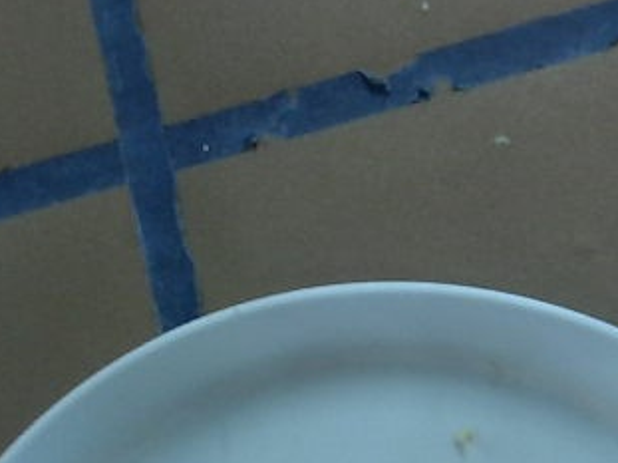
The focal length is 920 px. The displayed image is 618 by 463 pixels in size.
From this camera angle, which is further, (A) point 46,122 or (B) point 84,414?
(A) point 46,122

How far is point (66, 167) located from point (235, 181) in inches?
1.44

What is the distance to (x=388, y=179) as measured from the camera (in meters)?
0.183

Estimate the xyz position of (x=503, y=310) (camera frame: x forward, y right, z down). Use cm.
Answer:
(15.6, 3.3, 1.4)

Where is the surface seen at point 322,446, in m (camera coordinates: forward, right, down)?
(0.170, 0.003, 0.040)

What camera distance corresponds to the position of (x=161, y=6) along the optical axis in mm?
199

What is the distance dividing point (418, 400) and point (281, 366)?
2.6 cm

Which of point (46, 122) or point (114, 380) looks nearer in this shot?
point (114, 380)

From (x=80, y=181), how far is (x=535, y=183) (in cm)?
9.3

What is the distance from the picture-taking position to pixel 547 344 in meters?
0.156

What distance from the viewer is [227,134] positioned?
7.51 inches

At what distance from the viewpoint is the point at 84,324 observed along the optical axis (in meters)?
0.188

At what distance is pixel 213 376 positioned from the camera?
0.553 ft

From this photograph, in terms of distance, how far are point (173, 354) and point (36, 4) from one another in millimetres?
87

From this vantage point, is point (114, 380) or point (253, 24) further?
point (253, 24)

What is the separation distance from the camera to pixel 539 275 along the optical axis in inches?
6.84

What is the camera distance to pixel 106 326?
187 millimetres

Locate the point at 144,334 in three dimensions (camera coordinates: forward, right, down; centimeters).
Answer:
(18.6, -3.3, 2.1)

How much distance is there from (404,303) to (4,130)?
0.316 feet

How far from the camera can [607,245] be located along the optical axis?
17.2 cm
